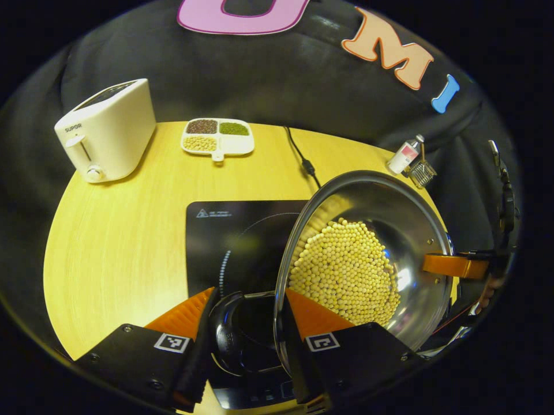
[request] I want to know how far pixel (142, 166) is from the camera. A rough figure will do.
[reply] Roughly 26 centimetres
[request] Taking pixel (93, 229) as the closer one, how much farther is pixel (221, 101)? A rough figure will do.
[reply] Roughly 20 centimetres
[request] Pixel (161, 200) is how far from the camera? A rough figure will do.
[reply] Roughly 24 centimetres
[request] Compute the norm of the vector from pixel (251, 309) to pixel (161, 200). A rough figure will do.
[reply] Roughly 22 centimetres
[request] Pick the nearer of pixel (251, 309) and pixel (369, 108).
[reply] Pixel (251, 309)
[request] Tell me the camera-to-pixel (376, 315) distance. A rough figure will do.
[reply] Roughly 16 centimetres
